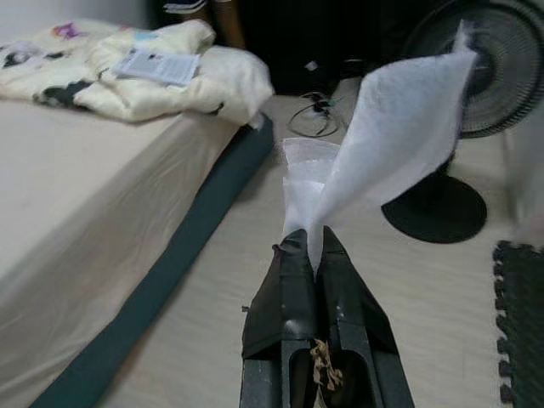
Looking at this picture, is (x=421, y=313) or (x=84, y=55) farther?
(x=84, y=55)

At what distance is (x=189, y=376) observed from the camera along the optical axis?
0.816m

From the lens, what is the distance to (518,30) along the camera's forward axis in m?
0.713

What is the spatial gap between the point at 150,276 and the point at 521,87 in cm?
93.9

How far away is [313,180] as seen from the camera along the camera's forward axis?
97mm

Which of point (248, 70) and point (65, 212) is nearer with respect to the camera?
point (65, 212)

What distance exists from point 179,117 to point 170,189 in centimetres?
17.7

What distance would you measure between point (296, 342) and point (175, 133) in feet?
2.665

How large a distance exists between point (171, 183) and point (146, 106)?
0.187m

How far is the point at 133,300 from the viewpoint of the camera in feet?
2.620

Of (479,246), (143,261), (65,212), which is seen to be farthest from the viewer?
(479,246)

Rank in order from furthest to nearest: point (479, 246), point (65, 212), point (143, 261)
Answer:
point (479, 246) > point (143, 261) > point (65, 212)

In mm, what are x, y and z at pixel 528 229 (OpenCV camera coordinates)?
(680, 74, 910)

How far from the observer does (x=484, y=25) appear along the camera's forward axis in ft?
2.421

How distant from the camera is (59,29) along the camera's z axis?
3.867 feet

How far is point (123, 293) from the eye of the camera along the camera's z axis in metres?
0.738

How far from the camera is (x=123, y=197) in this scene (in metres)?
0.708

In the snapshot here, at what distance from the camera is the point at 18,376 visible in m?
0.550

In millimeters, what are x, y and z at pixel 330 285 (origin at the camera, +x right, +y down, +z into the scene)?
(12, 17, 71)

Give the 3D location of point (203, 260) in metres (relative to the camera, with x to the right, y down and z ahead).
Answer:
(-0.210, 0.177, 1.031)

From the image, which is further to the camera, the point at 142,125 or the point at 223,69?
the point at 223,69

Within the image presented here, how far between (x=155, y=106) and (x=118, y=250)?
1.119 feet

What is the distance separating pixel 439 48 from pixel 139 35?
2.566 feet
